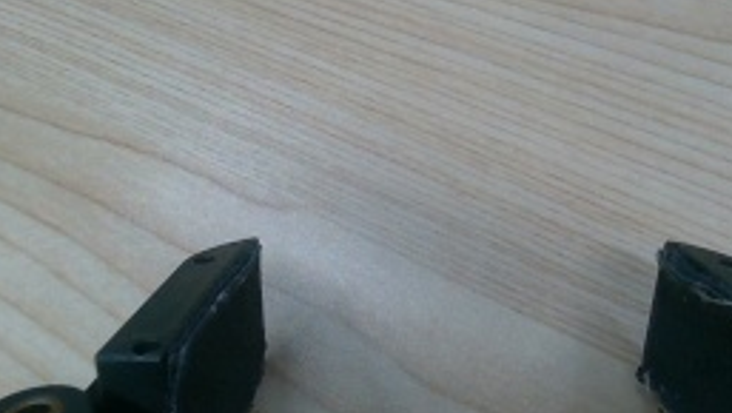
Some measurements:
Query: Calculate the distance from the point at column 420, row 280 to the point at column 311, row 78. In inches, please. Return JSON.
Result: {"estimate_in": 2.2}
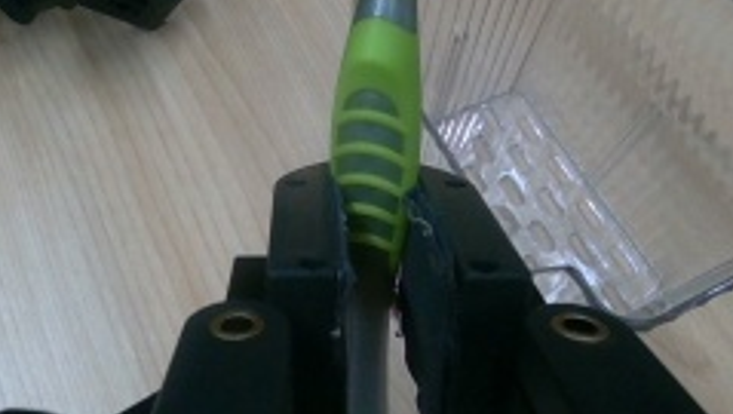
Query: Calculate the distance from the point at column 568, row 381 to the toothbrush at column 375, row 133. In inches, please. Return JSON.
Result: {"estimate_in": 1.7}
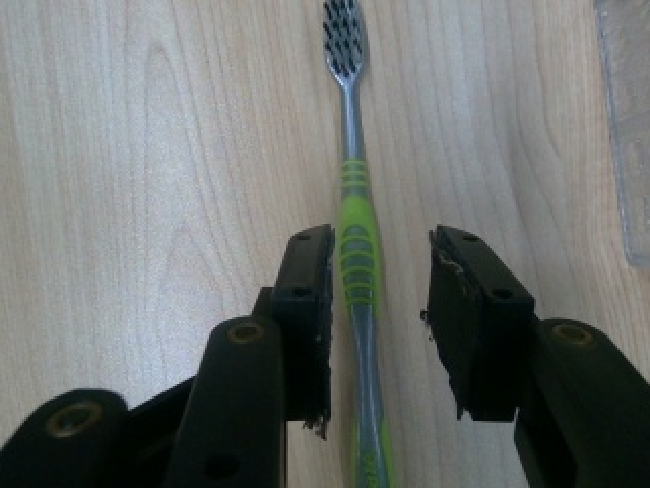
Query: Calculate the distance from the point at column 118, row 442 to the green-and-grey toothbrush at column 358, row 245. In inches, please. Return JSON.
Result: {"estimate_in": 3.2}
